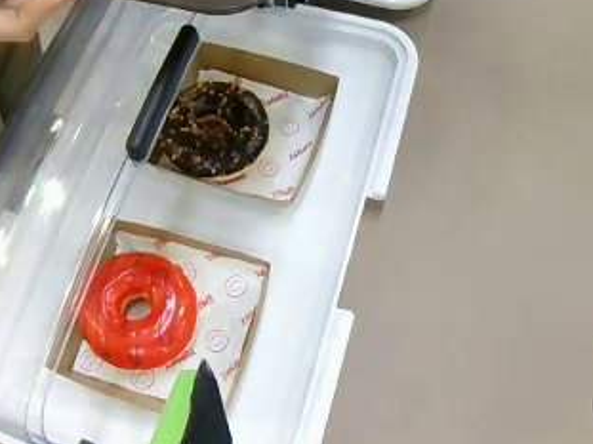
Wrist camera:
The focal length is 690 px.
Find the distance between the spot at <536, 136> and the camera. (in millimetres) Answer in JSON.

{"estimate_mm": 608}

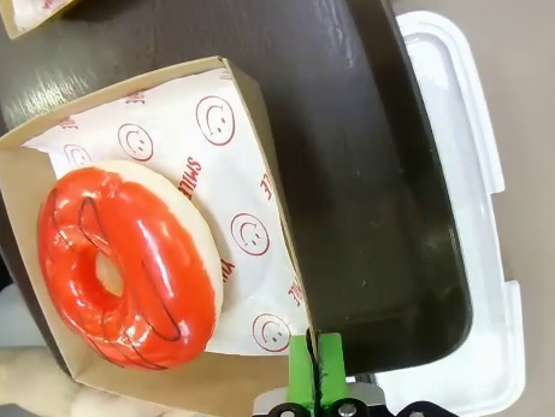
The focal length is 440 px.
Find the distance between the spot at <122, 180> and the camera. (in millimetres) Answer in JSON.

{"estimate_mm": 153}

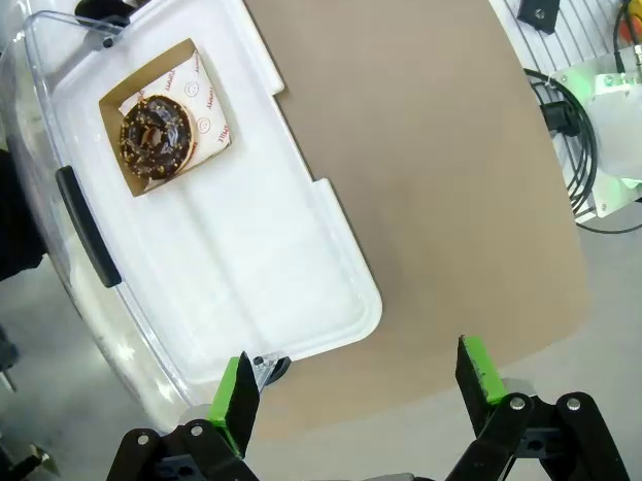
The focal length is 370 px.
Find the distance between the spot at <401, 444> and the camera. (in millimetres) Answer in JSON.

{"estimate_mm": 1256}

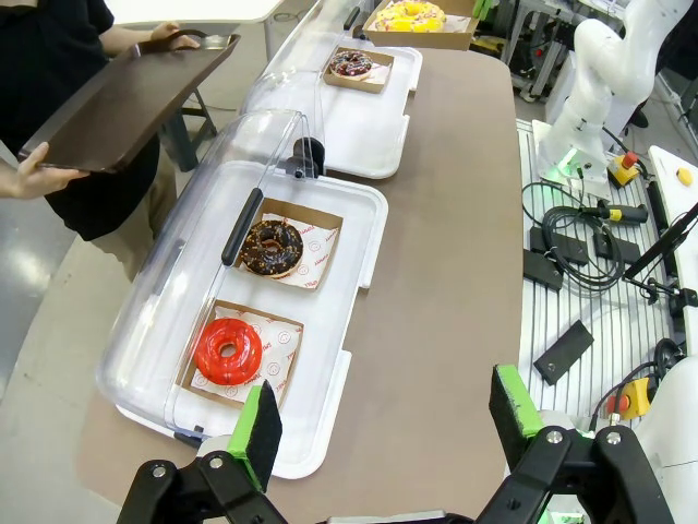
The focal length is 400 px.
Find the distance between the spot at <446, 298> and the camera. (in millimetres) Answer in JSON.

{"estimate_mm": 588}

